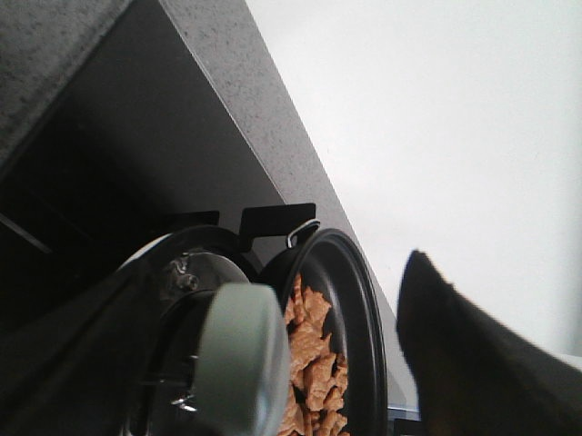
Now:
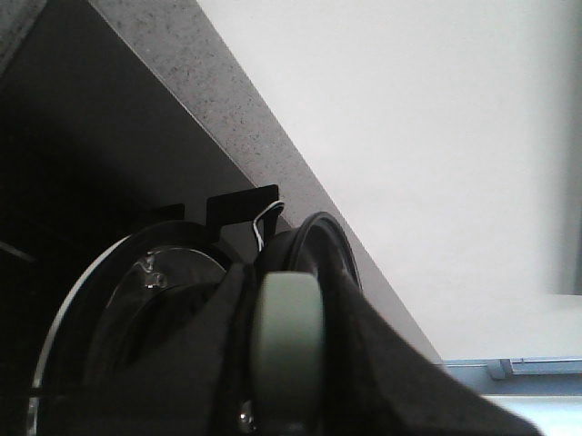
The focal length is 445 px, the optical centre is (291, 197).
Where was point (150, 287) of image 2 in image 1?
[181, 287]
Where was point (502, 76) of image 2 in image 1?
[541, 129]
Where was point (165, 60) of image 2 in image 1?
[221, 73]
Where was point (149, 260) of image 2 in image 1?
[184, 260]
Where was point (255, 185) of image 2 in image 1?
[286, 203]
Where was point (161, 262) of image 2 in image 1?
[194, 265]
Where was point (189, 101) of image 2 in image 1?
[237, 114]
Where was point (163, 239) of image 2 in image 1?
[199, 242]
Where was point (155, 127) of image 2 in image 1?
[204, 134]
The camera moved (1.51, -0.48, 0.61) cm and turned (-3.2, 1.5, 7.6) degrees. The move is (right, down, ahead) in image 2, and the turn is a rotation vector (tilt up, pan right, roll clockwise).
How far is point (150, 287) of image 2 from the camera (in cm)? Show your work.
In image 1: (181, 287)
Lens distortion: small
Corrected for the turn = (181, 287) rotated by (3.2, -1.5, -7.6) degrees = (181, 276)
Parallax in x = 181 - 150 = 31 px
Pixels from centre = 181 - 291 = -110 px
Depth = (focal length × move right - pixels from centre × move ahead) / parallax = (445 × 1.51 - (-110) × 0.61) / 31 = (671.95 - (-67.1)) / 31 = 739.05 / 31 = 23.8 cm
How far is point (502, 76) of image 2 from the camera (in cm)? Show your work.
In image 1: (541, 129)
Lens distortion: small
Corrected for the turn = (541, 129) rotated by (3.2, -1.5, -7.6) degrees = (516, 73)
Parallax in x = 516 - 502 = 14 px
Pixels from centre = 516 - 291 = 225 px
Depth = (focal length × move right - pixels from centre × move ahead) / parallax = (445 × 1.51 - 225 × 0.61) / 14 = (671.95 - 137.25) / 14 = 534.7 / 14 = 38.2 cm
